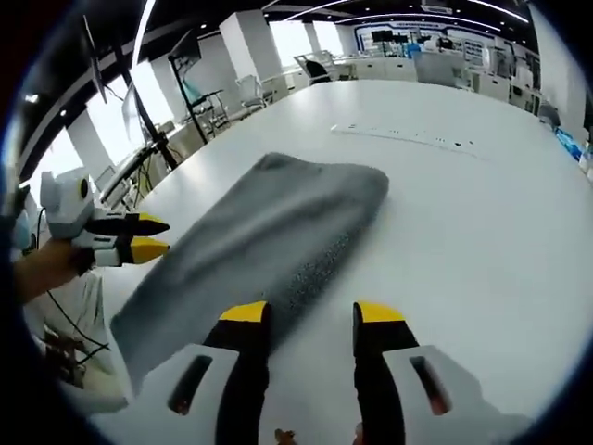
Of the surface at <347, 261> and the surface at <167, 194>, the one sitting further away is the surface at <167, 194>.
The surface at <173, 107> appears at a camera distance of 3140 millimeters.
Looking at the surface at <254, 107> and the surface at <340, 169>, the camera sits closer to the surface at <340, 169>.
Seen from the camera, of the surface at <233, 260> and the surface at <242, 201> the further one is the surface at <242, 201>.
